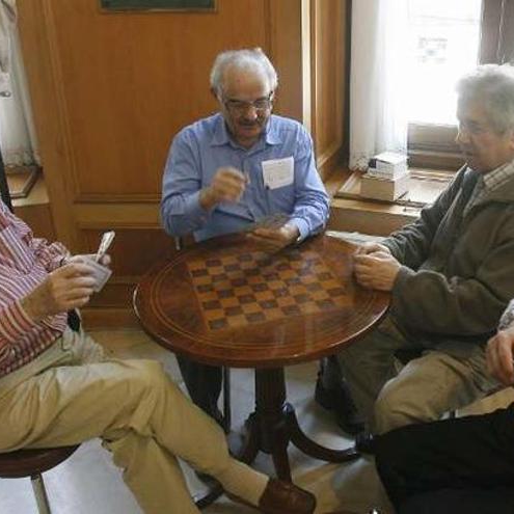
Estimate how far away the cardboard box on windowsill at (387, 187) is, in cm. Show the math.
Edge pixels: (359, 188), (408, 187)
True size ≈ 21.2 cm
Size in the image = sqrt((408 - 359)^2 + (188 - 187)^2) = 49 px
Focal length ≈ 640 px
Distance from the camera = focal length * true size / size in the image = 640 * 21.2 / 49 = 276.9 cm
